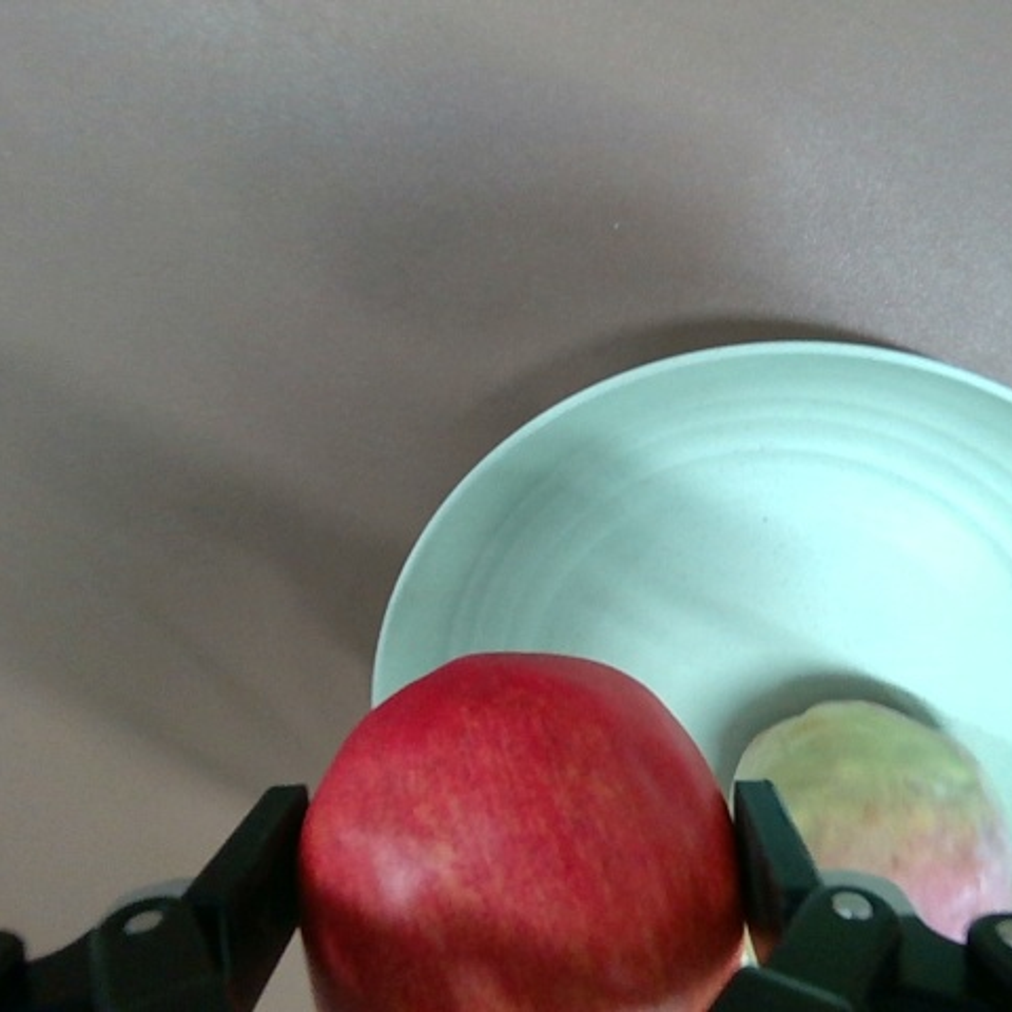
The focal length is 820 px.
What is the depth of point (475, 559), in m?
0.226
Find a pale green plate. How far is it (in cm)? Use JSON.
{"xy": [770, 528], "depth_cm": 21.9}
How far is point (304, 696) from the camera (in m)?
0.269
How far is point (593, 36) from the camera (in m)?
0.200
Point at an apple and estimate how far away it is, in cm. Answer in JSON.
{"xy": [517, 844], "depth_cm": 11.8}
